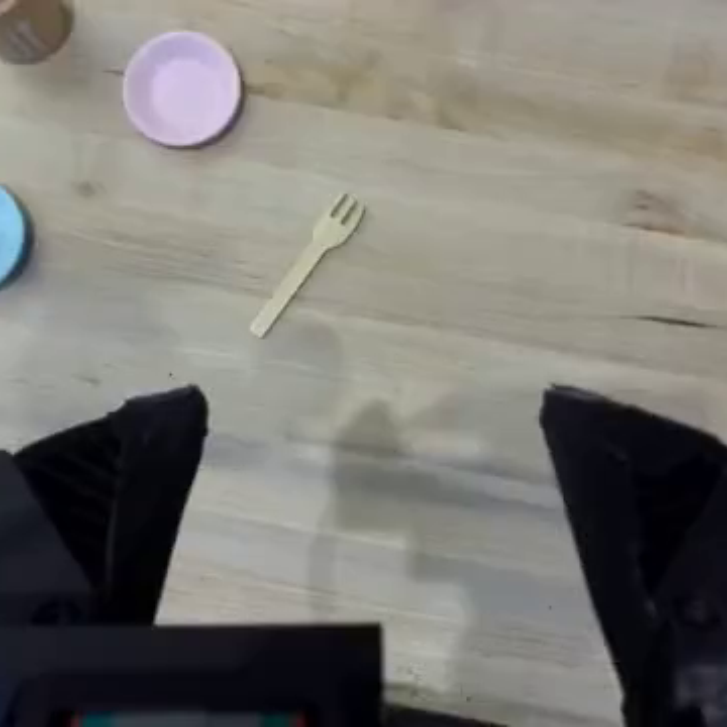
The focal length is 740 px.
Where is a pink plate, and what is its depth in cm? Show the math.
Location: (180, 73)
Endpoints: (124, 89), (241, 89)
Size in the image = 241 - 124 = 117 px
Actual size ≈ 7.9 cm
Distance = focal length * actual size / size in the image = 740 * 7.9 / 117 = 50.0 cm
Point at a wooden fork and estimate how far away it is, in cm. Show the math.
Location: (336, 225)
Endpoints: (251, 324), (359, 200)
Size in the image = sqrt((359 - 251)^2 + (324 - 200)^2) = 164 px
Actual size ≈ 10.9 cm
Distance = focal length * actual size / size in the image = 740 * 10.9 / 164 = 49.2 cm
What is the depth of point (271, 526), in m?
0.481
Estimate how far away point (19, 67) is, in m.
0.509
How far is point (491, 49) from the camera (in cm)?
50.2
